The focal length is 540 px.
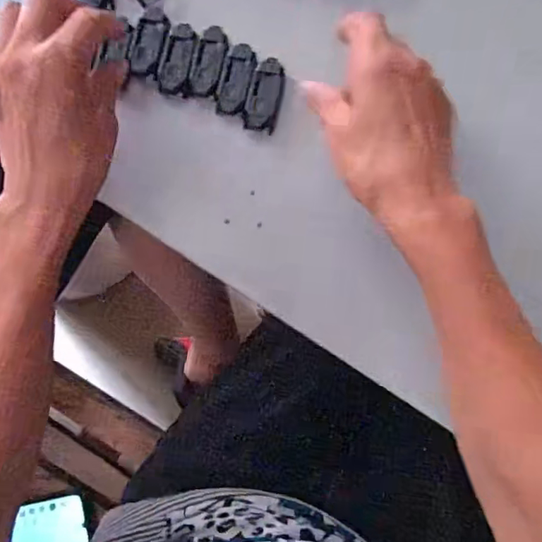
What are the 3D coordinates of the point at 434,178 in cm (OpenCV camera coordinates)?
(9.0, -5.0, 30.2)

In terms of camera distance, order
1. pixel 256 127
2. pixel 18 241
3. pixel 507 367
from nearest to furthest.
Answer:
pixel 507 367 < pixel 18 241 < pixel 256 127

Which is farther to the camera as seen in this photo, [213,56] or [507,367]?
[213,56]

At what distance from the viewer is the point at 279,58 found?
394mm

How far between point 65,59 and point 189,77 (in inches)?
4.42

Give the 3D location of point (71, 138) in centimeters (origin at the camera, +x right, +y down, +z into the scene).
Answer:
(-11.3, -7.4, 31.0)

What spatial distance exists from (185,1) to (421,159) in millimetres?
225

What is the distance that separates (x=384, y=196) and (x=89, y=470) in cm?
49.5

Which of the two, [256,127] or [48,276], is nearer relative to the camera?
[48,276]

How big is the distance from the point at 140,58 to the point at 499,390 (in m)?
0.324

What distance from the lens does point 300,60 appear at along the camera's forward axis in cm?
39.4

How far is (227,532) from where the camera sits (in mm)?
403

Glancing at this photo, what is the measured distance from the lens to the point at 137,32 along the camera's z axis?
0.401 metres

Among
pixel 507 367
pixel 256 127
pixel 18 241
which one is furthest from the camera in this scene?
pixel 256 127

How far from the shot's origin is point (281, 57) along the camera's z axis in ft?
1.293

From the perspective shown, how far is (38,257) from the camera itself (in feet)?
1.030

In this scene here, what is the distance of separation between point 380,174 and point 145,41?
0.682ft

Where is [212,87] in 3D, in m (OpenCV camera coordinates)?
(-0.042, -0.130, 0.395)

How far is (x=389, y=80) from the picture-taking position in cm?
29.7

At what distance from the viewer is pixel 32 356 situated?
12.92 inches

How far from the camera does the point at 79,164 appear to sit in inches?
12.46

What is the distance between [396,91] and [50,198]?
0.664 ft
